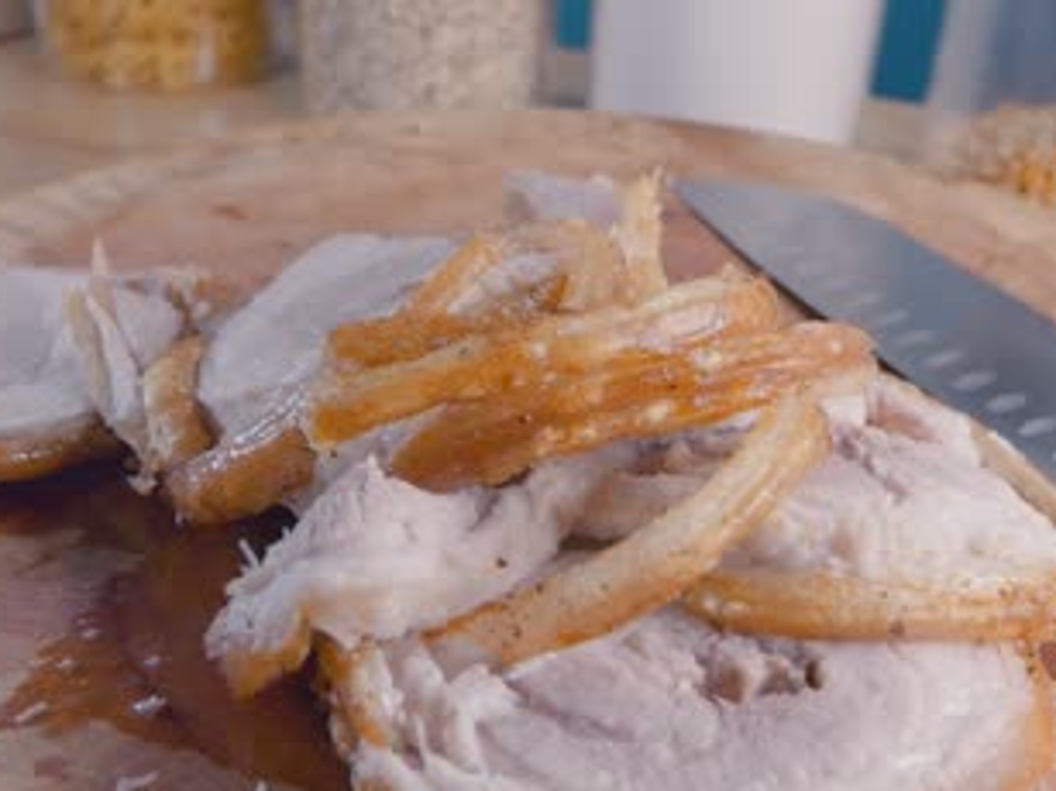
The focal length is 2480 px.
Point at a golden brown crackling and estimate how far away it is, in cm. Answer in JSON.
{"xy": [631, 404], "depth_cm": 42.8}
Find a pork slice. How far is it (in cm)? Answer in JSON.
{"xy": [868, 500], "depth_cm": 42.1}
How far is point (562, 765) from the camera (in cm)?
38.8
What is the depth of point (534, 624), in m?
0.403
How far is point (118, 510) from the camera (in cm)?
49.5
